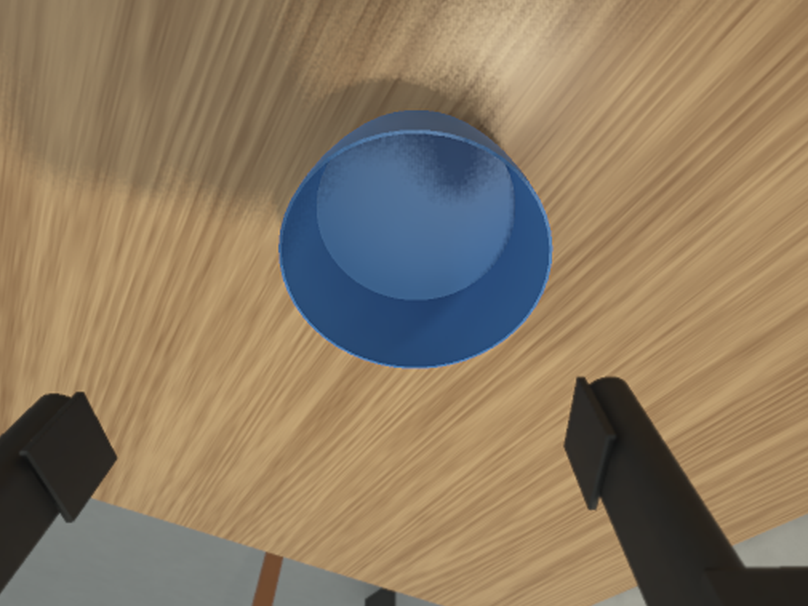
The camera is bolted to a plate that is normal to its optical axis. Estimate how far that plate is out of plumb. 54 degrees
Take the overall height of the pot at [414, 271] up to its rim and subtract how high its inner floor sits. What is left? 4.4 cm
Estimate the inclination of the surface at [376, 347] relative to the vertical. 4 degrees
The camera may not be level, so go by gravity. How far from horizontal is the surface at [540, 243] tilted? 85 degrees
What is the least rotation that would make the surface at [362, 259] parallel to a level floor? 0 degrees
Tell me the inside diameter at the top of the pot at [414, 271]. 9.9 cm
